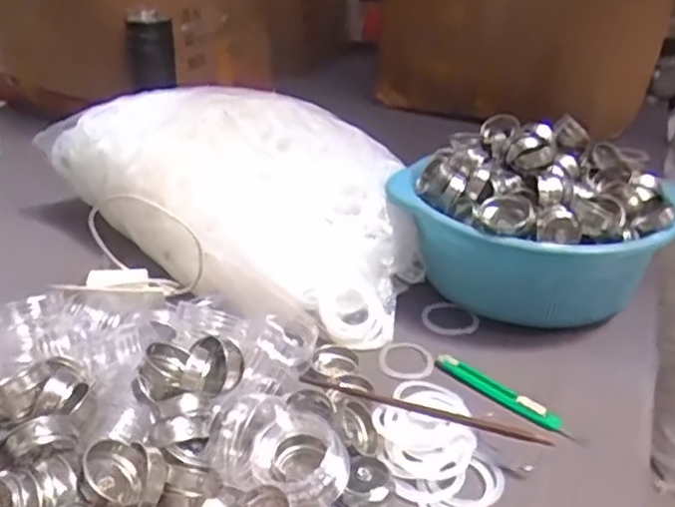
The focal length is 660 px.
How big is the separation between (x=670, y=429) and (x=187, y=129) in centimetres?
119.0

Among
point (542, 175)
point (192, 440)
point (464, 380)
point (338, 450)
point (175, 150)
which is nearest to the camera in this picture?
point (192, 440)

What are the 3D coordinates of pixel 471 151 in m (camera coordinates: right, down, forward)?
(0.143, -0.109, 0.710)

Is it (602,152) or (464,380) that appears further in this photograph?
(602,152)

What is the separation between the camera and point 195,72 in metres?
1.155

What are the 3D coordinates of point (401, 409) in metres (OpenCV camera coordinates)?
(0.051, 0.126, 0.535)

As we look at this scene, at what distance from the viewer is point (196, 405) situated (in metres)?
0.456

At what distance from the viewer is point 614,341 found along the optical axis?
0.667 m

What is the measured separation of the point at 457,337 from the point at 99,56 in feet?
2.471

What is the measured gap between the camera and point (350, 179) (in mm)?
726

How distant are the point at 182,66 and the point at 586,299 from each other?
2.670 feet

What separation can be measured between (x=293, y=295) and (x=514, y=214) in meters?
0.223

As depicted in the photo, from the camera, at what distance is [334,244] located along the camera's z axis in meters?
0.696

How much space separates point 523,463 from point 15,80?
1.074m

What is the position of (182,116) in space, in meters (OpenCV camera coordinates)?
(-0.183, -0.162, 0.785)

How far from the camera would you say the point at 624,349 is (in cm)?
66.4

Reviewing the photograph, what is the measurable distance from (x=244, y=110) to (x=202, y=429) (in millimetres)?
442

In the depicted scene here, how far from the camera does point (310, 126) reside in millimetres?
787

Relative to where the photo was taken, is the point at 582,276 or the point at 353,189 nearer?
the point at 582,276

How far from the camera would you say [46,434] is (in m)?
0.398

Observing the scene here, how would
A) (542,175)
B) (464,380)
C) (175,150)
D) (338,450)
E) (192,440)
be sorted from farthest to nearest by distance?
(175,150)
(542,175)
(464,380)
(338,450)
(192,440)

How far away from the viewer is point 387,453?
50.7 centimetres

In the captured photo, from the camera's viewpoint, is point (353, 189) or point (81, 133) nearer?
point (353, 189)
